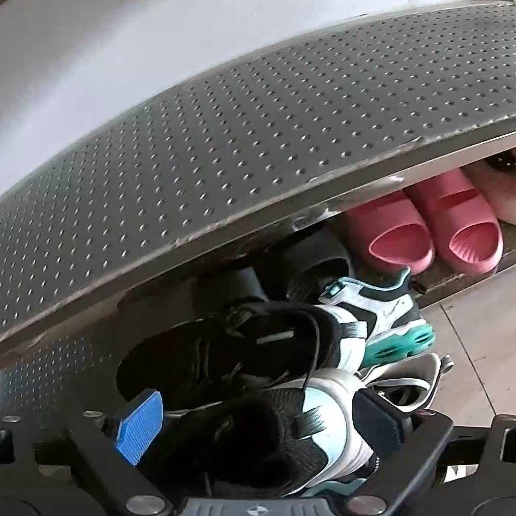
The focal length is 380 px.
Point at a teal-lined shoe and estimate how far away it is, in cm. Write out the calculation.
Pixel: (399, 333)
Edges: (363, 283), (394, 361)
Size in the image = sqrt((394 - 363)**2 + (361 - 283)**2) = 84 px
Real size ~ 9.4 cm
Depth = focal length * real size / size in the image = 380 * 9.4 / 84 = 42.5 cm
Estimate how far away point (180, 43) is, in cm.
41.7
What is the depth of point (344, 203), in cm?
29.0
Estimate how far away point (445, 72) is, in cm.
30.6
